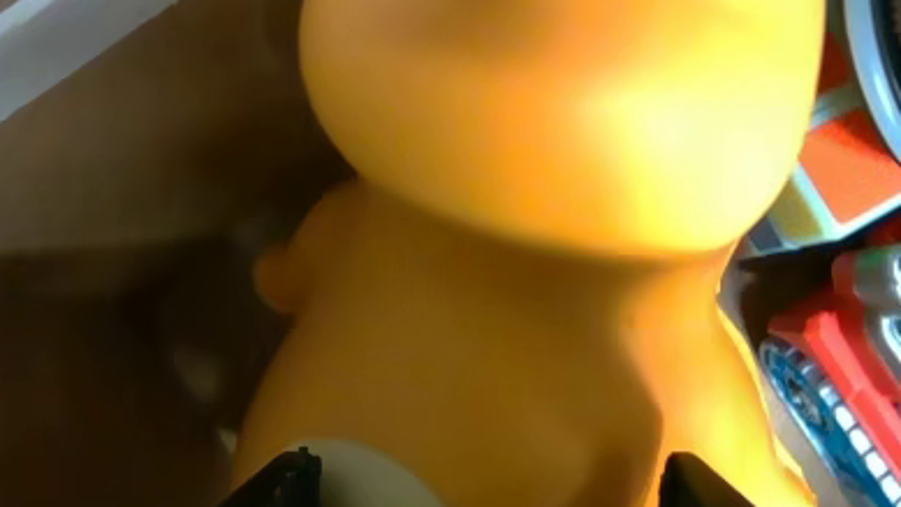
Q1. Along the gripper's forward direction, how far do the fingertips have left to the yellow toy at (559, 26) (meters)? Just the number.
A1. 0.006

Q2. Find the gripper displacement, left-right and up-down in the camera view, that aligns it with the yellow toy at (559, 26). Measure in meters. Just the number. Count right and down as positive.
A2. (+0.009, -0.057)

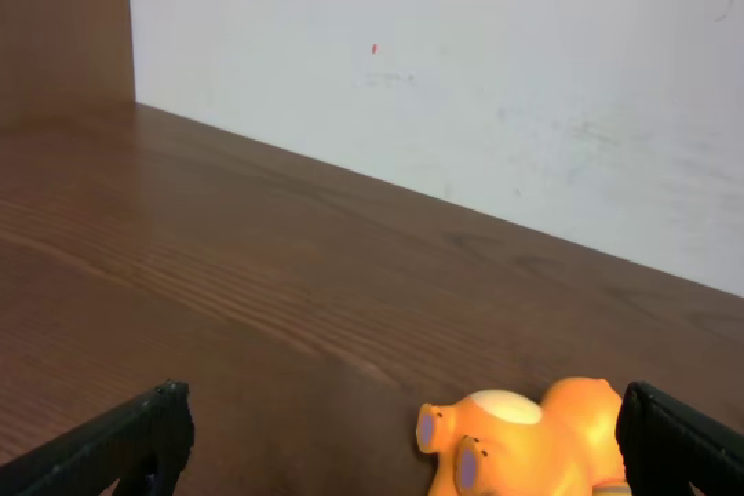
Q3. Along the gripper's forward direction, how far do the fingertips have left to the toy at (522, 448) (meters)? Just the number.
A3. 0.081

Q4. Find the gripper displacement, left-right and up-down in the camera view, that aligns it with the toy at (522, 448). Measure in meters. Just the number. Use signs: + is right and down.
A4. (+0.061, +0.110)

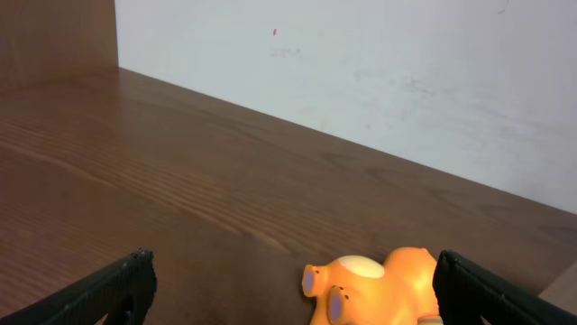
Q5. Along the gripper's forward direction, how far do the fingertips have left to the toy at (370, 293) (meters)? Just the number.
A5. 0.081

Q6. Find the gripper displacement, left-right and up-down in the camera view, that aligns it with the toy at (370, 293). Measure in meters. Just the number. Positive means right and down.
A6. (+0.060, +0.109)

